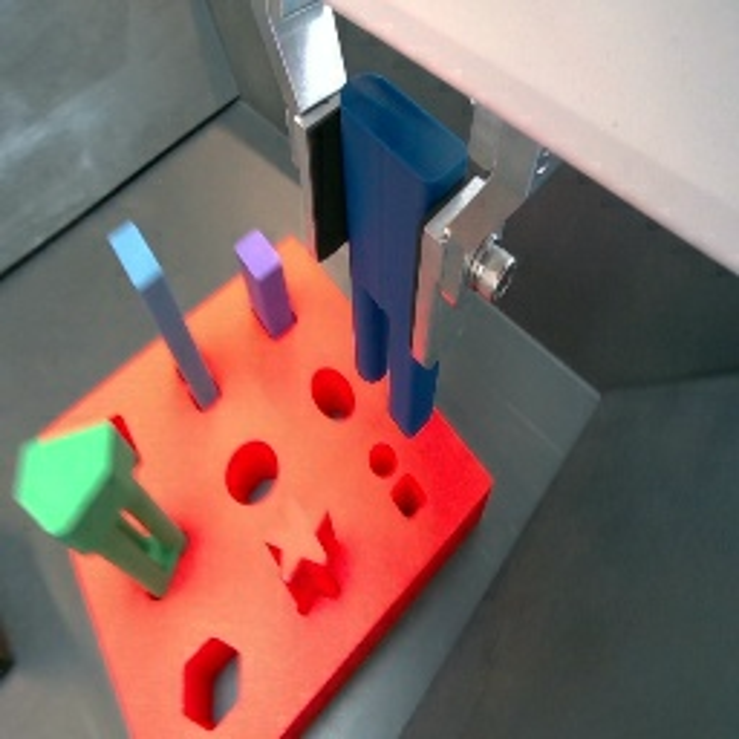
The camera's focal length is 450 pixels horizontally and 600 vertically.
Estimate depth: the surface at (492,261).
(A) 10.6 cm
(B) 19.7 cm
(A) 10.6 cm
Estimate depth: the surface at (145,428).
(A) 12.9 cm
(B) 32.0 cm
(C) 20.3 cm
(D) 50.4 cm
(B) 32.0 cm
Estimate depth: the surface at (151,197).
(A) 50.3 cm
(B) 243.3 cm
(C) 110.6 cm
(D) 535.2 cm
(A) 50.3 cm
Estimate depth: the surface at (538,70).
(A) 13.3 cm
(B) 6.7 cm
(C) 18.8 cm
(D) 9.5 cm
(B) 6.7 cm
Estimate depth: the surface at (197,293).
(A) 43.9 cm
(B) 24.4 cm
(A) 43.9 cm
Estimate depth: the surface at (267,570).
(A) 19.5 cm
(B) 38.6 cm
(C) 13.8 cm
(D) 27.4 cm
(D) 27.4 cm
